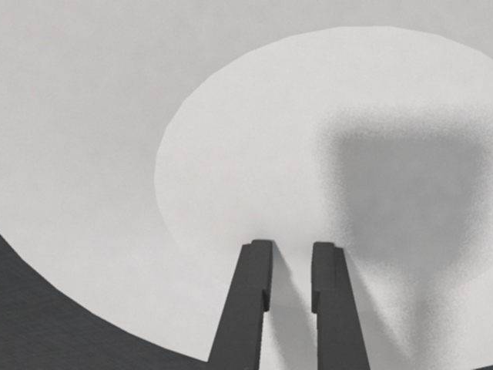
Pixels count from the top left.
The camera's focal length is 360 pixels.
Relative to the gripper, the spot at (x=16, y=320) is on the left.
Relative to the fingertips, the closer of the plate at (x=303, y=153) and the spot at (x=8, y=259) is the plate at (x=303, y=153).
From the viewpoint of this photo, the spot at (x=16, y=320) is 6.3 inches away.
